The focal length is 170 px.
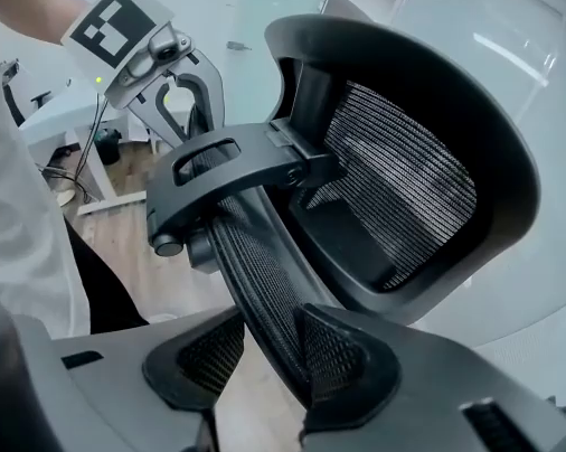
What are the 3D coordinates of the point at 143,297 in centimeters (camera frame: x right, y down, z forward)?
(-68.8, 36.6, 65.8)

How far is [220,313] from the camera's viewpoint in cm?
8.9

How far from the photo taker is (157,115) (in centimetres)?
13.3

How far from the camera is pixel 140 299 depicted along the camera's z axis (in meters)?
0.647

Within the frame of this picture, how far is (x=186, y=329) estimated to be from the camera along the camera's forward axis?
62 mm

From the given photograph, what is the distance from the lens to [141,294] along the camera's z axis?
659 mm

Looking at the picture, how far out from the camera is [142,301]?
2.118ft

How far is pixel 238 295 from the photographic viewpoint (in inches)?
4.03

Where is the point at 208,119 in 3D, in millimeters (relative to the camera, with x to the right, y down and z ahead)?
(-87, -126, 167)

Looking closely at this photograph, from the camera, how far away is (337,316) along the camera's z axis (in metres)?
0.077
